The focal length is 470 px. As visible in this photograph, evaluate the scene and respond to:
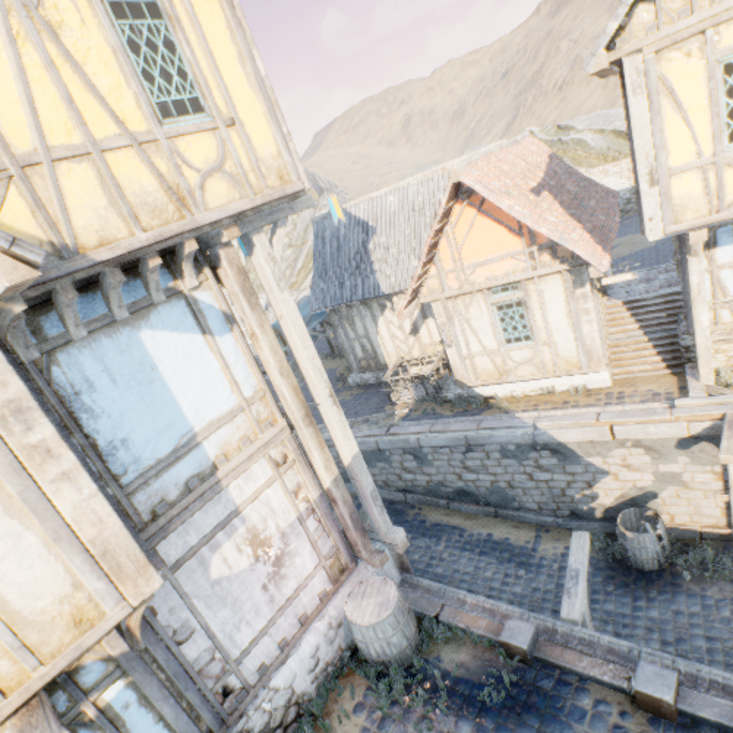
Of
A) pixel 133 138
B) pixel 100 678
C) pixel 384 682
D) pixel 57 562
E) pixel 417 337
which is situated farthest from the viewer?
pixel 417 337

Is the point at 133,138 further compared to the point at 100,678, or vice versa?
the point at 133,138

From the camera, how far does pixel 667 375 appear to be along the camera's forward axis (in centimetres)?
1185

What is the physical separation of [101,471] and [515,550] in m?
10.7

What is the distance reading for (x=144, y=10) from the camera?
17.5 ft

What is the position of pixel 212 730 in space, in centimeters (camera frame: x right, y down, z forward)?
(-205, 487, 591)

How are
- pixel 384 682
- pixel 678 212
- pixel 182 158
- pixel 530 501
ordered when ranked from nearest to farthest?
pixel 182 158, pixel 384 682, pixel 678 212, pixel 530 501

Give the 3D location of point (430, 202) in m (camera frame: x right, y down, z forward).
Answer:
(2.14, -5.43, 16.08)

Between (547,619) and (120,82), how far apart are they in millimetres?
8853

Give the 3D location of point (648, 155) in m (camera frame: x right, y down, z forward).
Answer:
(4.85, -3.60, 8.42)

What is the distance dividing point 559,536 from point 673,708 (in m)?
7.40

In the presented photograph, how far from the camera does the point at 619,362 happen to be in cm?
1264

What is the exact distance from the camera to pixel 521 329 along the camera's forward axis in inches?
504

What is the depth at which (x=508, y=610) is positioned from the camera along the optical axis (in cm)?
729

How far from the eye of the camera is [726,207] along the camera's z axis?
8263 millimetres

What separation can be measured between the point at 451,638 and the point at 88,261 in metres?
7.26

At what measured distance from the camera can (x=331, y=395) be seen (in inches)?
302

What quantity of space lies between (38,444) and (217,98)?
4575 millimetres

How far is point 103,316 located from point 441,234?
8837 millimetres

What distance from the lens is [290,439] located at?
23.5 ft

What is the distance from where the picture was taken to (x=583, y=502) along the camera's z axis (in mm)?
12109

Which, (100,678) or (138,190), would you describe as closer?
(100,678)

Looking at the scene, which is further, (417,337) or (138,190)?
(417,337)
